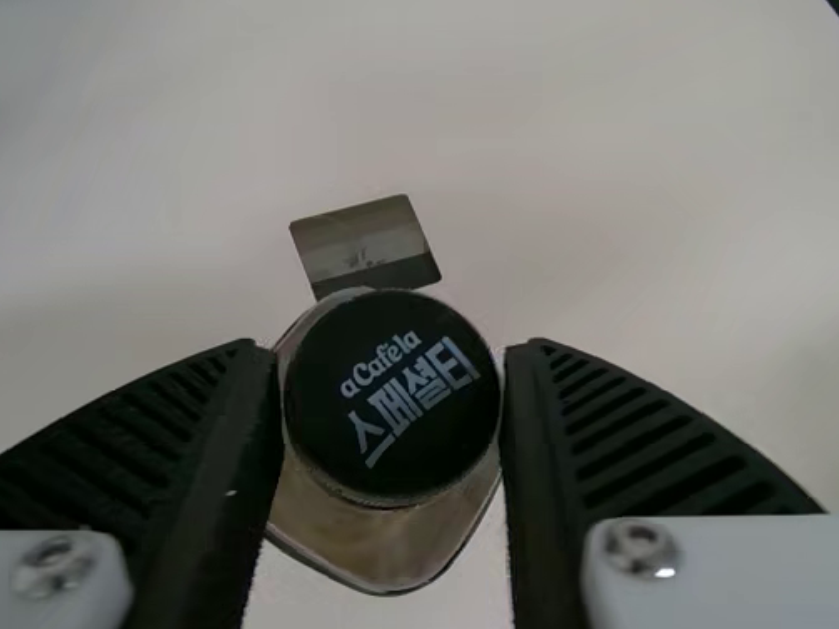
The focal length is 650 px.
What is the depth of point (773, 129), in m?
0.398
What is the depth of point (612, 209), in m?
0.353
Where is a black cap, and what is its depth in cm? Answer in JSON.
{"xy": [392, 394], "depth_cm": 11.3}
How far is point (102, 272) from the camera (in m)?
0.288
